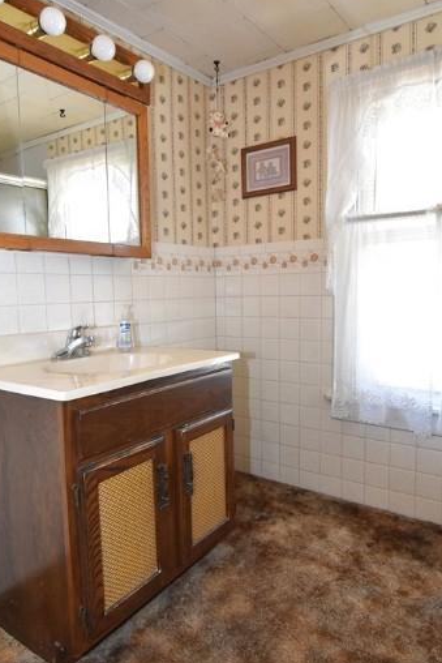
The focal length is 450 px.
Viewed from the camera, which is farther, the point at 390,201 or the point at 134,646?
the point at 390,201

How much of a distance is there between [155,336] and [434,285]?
4.42 ft

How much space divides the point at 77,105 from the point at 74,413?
4.16 feet

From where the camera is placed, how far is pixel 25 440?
4.33 ft

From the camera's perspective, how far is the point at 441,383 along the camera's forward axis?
197 centimetres

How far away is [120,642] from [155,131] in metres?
2.22

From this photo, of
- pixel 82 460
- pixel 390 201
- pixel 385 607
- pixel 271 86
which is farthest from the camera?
pixel 271 86

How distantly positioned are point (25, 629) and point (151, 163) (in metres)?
2.05

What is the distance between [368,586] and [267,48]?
2509mm

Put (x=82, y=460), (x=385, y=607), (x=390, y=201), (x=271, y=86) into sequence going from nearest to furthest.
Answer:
(x=82, y=460), (x=385, y=607), (x=390, y=201), (x=271, y=86)

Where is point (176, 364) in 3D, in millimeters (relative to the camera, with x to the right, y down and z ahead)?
(-161, 120, 1601)

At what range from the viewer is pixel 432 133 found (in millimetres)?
1935

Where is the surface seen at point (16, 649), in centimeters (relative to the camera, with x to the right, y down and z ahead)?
(-65, 101, 140)

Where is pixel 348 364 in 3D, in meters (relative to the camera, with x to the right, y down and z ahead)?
(0.63, 0.16, 2.20)

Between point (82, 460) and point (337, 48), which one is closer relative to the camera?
point (82, 460)

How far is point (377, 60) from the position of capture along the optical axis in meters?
2.13

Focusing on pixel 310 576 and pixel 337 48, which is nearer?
pixel 310 576

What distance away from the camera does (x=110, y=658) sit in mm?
1354

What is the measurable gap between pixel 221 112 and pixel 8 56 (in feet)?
3.98

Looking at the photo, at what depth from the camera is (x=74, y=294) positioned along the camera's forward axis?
1906mm

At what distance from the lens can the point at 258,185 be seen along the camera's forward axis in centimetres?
252

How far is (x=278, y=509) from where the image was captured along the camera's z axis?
7.53 feet

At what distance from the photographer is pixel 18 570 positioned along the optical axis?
4.60 feet
